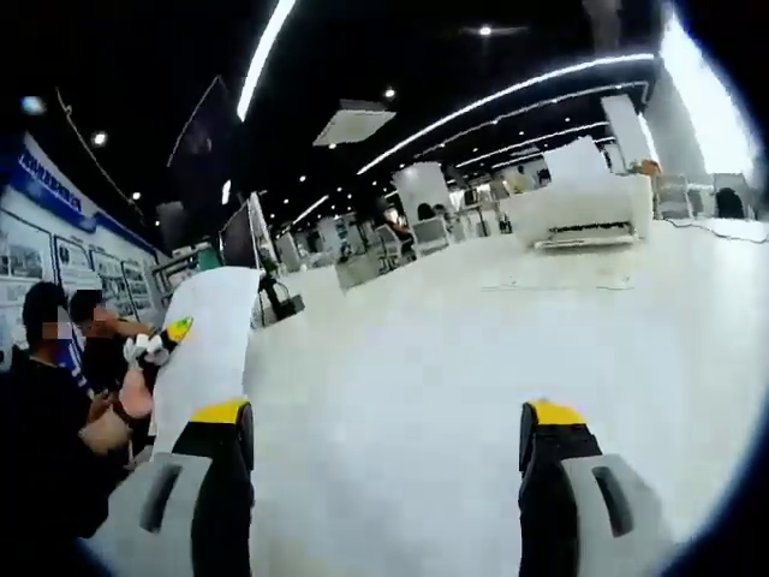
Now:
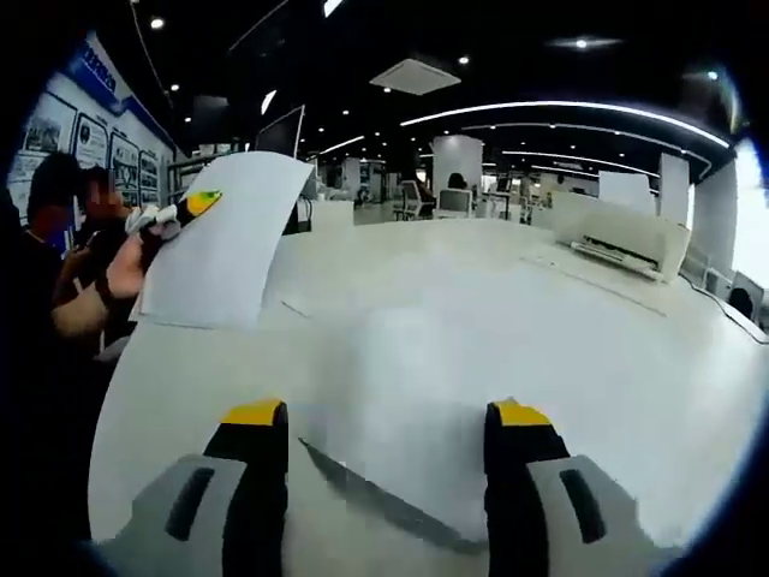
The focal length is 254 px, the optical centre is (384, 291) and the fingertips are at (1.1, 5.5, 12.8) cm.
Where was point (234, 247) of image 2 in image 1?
[213, 366]
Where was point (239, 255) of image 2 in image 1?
[218, 373]
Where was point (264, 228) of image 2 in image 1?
[232, 345]
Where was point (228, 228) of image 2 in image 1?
[204, 348]
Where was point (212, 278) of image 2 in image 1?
[201, 391]
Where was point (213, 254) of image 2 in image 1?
[198, 374]
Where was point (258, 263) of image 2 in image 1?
[234, 372]
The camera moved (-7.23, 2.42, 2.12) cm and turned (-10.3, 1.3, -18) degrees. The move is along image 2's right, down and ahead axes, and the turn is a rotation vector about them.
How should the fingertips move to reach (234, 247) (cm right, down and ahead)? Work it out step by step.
Same point in image 1: (213, 366)
Lens distortion: too large to triangulate
Depth ≈ 24.1 cm
Right of the camera ≈ -16.5 cm
Down from the camera ≈ -4.9 cm
Offset = (right, down, depth) − fingertips = (-16.5, -4.9, 24.1) − (1.1, 5.5, 12.8) = (-17.6, -10.4, 11.3) cm
Would the fingertips close on that exact spot? no
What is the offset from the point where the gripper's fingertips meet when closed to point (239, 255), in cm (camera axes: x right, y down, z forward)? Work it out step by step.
Same point in image 1: (218, 373)
Lens distortion: too large to triangulate
Depth ≈ 23.7 cm
Right of the camera ≈ -15.5 cm
Down from the camera ≈ -3.9 cm
Offset = (right, down, depth) − fingertips = (-15.5, -3.9, 23.7) − (1.1, 5.5, 12.8) = (-16.6, -9.4, 10.9) cm
Would the fingertips close on that exact spot? no
